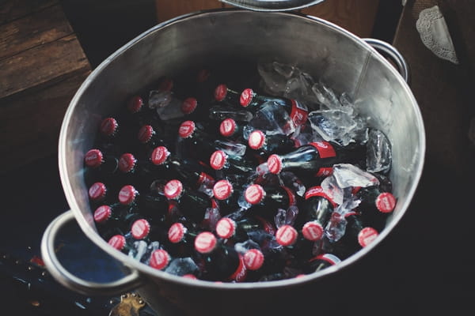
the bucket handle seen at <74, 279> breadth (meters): 0.119
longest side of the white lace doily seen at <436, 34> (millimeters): 105
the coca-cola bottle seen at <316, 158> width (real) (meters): 0.054
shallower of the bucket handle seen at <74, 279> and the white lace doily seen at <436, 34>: bucket handle
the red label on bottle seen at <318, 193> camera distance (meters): 1.010
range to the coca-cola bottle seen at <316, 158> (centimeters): 105.2
